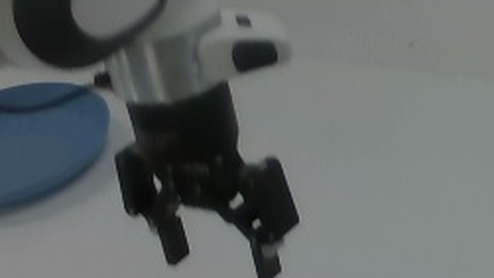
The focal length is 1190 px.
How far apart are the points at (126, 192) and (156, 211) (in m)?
0.03
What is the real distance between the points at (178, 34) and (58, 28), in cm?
11.1
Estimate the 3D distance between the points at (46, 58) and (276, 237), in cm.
23.3
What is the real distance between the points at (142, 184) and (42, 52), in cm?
23.9
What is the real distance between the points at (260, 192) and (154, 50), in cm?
13.0
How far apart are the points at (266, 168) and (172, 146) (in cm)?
6.9
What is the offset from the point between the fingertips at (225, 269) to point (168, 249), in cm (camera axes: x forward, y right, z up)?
0.5, -4.6, 1.5
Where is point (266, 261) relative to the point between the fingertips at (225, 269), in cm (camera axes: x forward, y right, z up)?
-4.0, 3.8, 1.1
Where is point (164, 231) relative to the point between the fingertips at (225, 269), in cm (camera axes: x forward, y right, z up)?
-0.2, -4.8, 3.0
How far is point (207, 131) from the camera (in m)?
0.86
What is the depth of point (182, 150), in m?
0.85
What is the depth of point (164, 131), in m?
0.85
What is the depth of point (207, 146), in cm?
86.1
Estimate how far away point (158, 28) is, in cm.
80.7
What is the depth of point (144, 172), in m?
0.93
